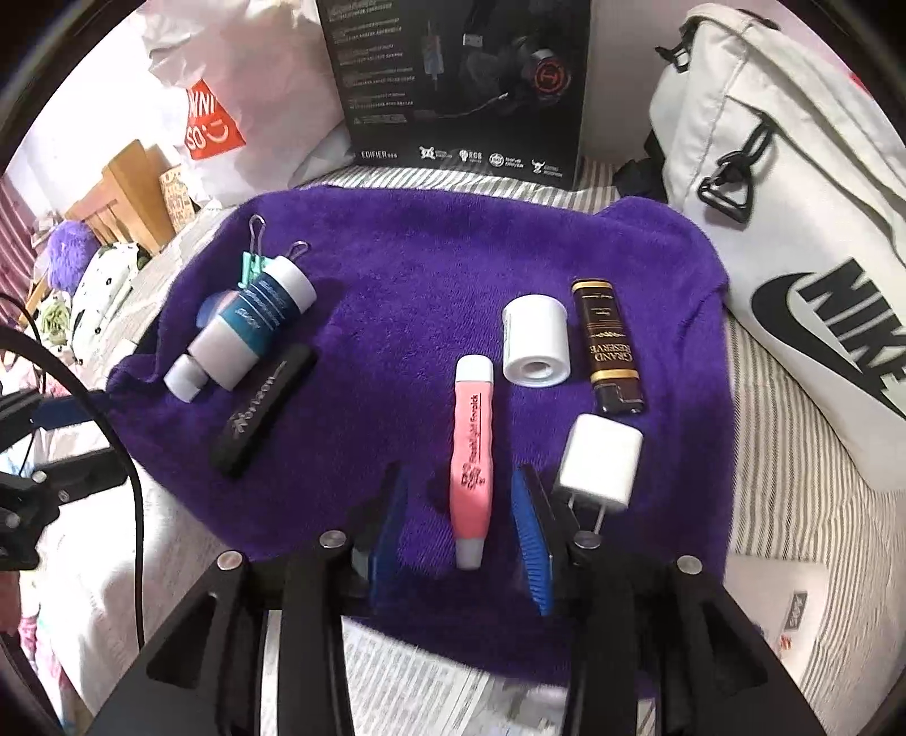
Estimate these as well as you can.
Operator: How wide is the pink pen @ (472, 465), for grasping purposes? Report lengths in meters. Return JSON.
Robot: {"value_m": 0.016}
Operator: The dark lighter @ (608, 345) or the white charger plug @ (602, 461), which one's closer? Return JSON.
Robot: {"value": "white charger plug"}
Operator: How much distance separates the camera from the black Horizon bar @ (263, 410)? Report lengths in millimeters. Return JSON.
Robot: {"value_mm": 151}
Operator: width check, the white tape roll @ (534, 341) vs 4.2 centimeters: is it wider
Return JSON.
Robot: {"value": false}
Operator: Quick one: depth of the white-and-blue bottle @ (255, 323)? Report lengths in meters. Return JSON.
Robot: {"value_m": 0.157}
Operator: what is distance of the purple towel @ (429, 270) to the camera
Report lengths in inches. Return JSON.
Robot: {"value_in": 7.8}
